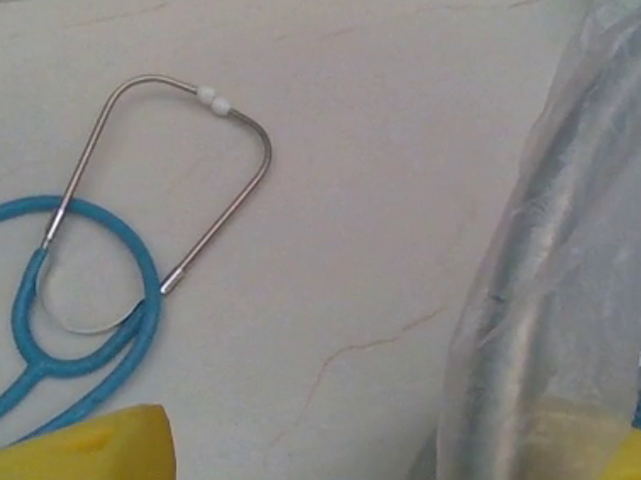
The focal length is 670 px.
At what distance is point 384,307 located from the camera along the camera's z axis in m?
0.377

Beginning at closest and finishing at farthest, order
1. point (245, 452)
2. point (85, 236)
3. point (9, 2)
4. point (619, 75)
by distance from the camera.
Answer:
1. point (619, 75)
2. point (245, 452)
3. point (85, 236)
4. point (9, 2)

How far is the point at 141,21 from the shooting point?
0.454m

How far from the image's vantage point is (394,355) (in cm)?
36.6

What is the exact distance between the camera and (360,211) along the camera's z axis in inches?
15.80

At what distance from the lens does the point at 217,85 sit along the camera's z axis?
0.434 m

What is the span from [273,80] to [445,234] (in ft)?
0.500

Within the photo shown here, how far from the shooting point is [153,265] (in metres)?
0.371

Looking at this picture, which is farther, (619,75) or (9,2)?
(9,2)

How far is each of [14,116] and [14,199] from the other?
0.061 meters

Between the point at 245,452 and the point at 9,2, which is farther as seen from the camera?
the point at 9,2

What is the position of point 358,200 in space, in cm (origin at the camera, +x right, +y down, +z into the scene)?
(2.3, -2.4, 40.4)

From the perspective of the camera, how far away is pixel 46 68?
0.434 metres

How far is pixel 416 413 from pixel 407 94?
20.6cm

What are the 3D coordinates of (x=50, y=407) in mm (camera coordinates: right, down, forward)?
(-137, 85, 346)

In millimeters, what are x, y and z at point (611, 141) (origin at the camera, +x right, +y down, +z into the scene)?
(43, -14, 96)

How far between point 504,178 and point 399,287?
3.99 inches

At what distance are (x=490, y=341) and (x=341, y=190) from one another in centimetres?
32.5

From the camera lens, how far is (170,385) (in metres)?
0.354

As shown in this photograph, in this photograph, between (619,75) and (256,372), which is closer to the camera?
(619,75)

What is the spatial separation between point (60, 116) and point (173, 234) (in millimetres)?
114

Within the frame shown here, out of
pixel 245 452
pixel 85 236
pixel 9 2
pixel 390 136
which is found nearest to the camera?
pixel 245 452

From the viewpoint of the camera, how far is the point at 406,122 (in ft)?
1.410
